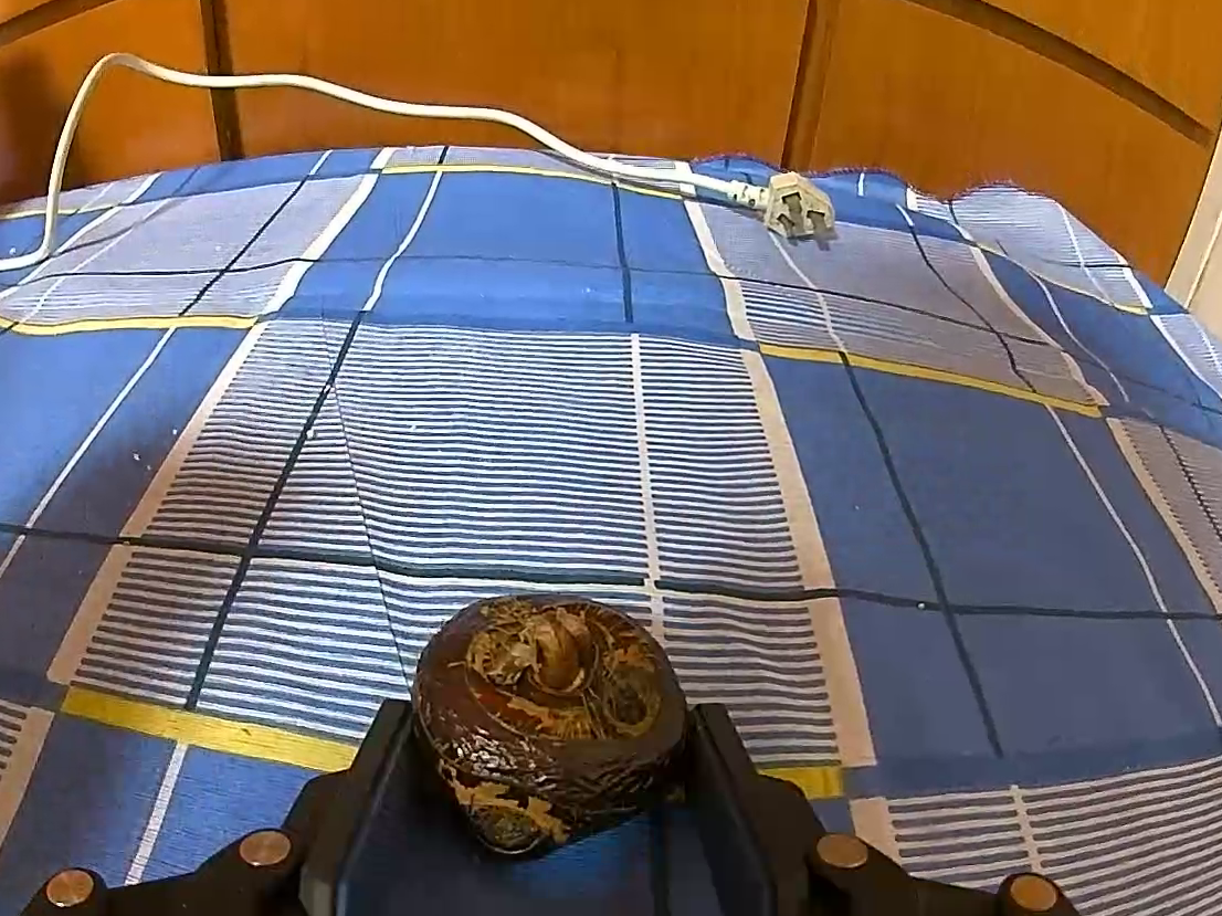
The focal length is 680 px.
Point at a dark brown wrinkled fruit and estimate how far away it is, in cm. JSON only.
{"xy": [550, 706], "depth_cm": 10.2}
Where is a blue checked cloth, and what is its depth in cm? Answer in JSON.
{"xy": [1004, 561], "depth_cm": 16.0}
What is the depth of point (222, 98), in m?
0.355
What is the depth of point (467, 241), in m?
0.267
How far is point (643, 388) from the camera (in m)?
0.202
